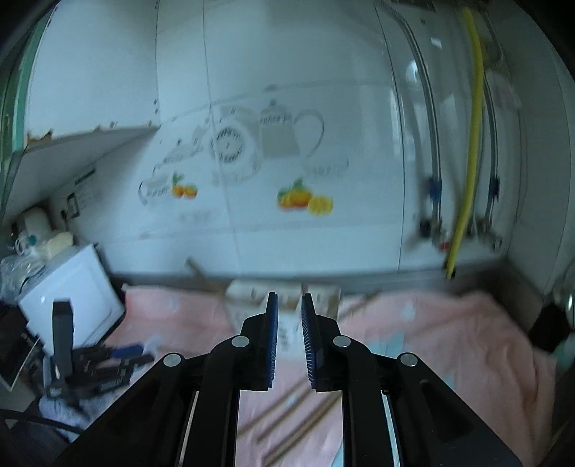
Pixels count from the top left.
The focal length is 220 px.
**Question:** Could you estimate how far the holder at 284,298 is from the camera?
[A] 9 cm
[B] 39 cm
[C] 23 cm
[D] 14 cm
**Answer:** B

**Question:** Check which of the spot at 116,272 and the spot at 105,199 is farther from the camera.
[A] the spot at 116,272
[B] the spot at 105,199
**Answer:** A

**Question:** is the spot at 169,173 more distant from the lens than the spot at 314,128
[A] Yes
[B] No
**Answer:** A

